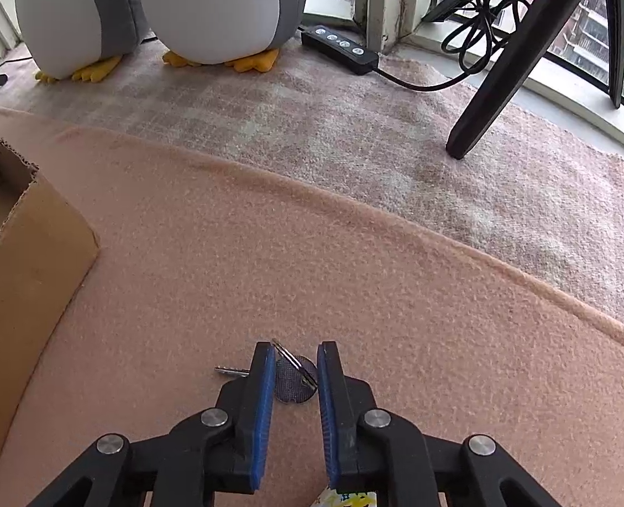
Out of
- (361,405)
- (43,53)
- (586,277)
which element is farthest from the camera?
(43,53)

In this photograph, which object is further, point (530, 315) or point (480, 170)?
point (480, 170)

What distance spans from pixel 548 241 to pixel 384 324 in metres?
0.108

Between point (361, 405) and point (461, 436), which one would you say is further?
point (461, 436)

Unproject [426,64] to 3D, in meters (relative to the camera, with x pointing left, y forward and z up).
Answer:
(-0.088, 0.220, 0.143)

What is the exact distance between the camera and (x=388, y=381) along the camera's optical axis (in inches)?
5.13

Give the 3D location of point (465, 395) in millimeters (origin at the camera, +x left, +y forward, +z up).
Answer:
(-66, 125, -59)

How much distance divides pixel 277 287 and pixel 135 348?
73mm

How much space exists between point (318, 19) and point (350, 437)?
302mm

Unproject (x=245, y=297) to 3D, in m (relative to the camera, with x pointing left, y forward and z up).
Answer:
(0.029, 0.149, -0.020)

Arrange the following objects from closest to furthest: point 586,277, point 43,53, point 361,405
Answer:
point 361,405
point 586,277
point 43,53

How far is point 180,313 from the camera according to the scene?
0.478 feet

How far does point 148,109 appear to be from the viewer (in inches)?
8.50

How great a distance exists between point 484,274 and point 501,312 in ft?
0.066

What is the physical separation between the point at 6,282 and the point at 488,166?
25.5cm

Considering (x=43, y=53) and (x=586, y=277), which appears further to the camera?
(x=43, y=53)

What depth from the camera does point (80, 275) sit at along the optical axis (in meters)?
0.150

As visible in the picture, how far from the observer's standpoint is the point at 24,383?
0.123m

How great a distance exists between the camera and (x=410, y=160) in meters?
0.183

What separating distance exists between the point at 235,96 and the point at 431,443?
226 mm

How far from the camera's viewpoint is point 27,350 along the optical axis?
0.122 meters

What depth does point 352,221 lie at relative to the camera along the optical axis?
163mm

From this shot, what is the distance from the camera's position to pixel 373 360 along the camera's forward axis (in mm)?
135
